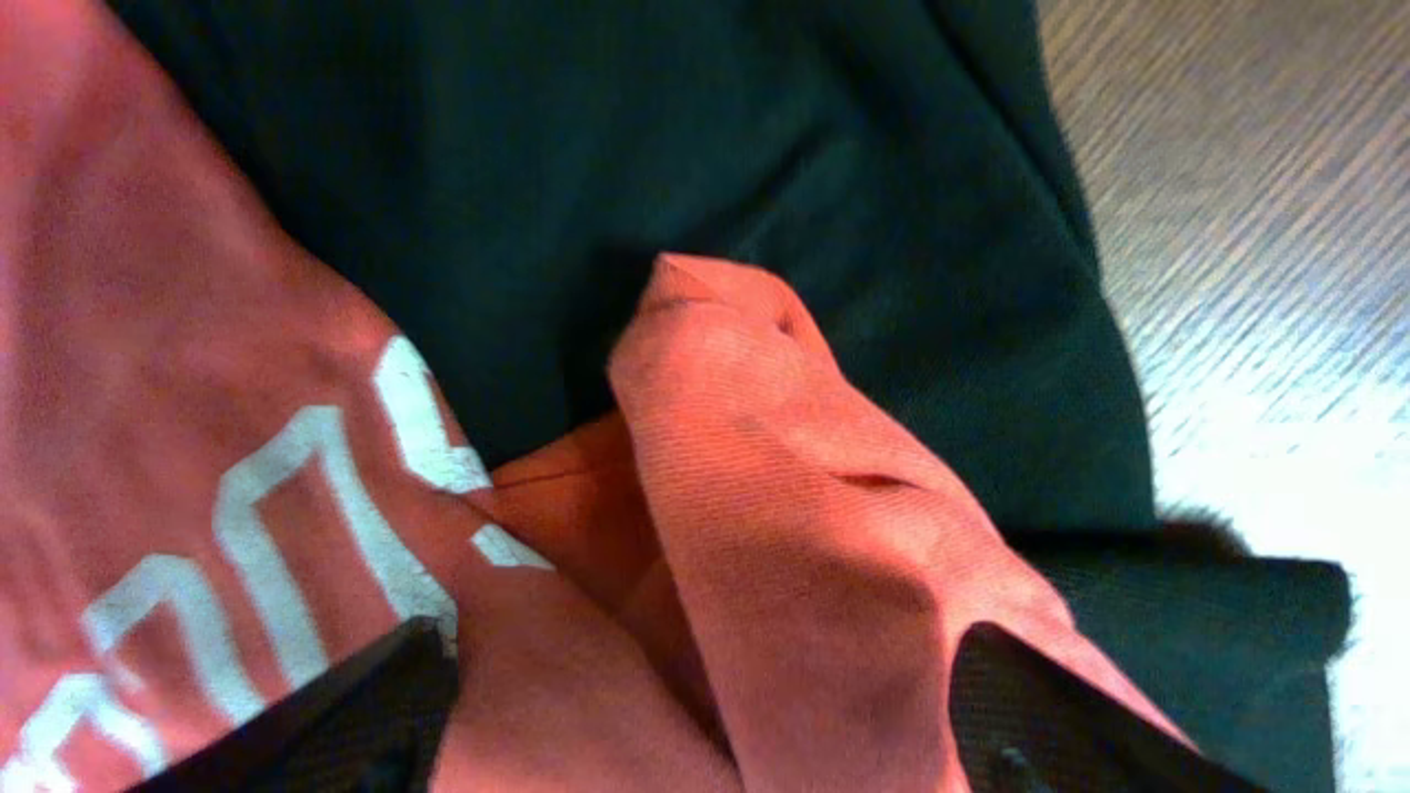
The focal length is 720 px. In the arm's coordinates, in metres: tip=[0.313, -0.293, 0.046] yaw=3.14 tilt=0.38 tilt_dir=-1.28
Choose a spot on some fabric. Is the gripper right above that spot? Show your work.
Fabric: at (708, 587)
Where the gripper would land: (707, 620)
Offset right in the picture ~ -0.001 m
Offset up in the picture ~ 0.005 m
Picture right, in the arm's axes = (cos(yaw), sin(yaw)) = (cos(3.14), sin(3.14)) = (-1.000, 0.002)
Picture up, in the arm's axes = (-sin(yaw), cos(yaw)) = (-0.002, -1.000)
Move = offset right * picture right + offset up * picture up = -0.001 * (-1.000, 0.002) + 0.005 * (-0.002, -1.000) = (0.001, -0.005) m
Goal = tip + move = (0.313, -0.293) + (0.001, -0.005) = (0.314, -0.298) m
Length of the move = sqrt(0.001**2 + (-0.005)**2) = 0.005 m
Lined up (within 0.02 m)? 0.005 < 0.02, so yes
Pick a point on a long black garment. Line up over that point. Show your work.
Long black garment: at (487, 146)
Where the gripper would land: (707, 620)
Offset right in the picture ~ -0.044 m
Offset up in the picture ~ 0.078 m
Picture right, in the arm's axes = (cos(yaw), sin(yaw)) = (cos(3.14), sin(3.14)) = (-1.000, 0.002)
Picture up, in the arm's axes = (-sin(yaw), cos(yaw)) = (-0.002, -1.000)
Move = offset right * picture right + offset up * picture up = -0.044 * (-1.000, 0.002) + 0.078 * (-0.002, -1.000) = (0.044, -0.078) m
Goal = tip + move = (0.313, -0.293) + (0.044, -0.078) = (0.357, -0.371) m
Length of the move = sqrt(0.044**2 + (-0.078)**2) = 0.090 m
Lined up before moving (within 0.02 m)? 0.090 >= 0.02, so no
